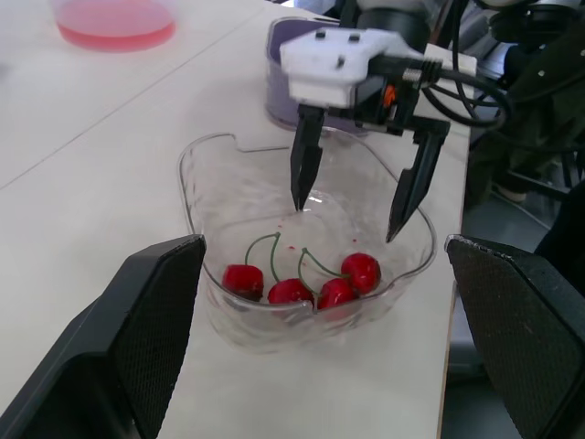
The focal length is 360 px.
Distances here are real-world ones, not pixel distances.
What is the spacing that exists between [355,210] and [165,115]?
9.47 inches

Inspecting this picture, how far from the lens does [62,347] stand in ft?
0.19

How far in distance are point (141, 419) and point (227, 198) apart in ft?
0.87

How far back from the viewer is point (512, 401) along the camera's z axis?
0.07 meters

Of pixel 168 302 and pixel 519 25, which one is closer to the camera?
pixel 168 302

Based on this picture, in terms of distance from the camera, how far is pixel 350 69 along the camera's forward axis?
0.16 m

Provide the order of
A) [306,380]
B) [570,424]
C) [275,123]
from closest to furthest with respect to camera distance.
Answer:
[570,424] → [306,380] → [275,123]

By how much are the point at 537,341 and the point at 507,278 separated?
0.01m

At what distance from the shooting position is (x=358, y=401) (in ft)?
0.72

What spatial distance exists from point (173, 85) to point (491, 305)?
460 mm

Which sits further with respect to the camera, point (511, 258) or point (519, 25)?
point (519, 25)

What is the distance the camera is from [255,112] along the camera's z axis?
0.43 metres

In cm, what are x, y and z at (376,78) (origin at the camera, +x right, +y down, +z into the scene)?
(4.1, -7.2, 18.1)

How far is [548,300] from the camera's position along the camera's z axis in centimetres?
6.4

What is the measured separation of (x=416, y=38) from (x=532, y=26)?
0.378ft

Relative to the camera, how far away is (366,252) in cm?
29.8

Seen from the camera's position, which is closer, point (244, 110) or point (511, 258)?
point (511, 258)

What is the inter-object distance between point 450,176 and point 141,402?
383 mm

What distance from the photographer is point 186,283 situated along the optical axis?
3.29 inches

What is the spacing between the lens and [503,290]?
0.247ft

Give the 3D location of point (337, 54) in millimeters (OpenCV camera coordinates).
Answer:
(20, -77, 165)

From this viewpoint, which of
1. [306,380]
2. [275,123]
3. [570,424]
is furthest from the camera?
[275,123]

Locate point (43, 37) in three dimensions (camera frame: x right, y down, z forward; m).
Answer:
(-0.353, -0.258, 0.500)
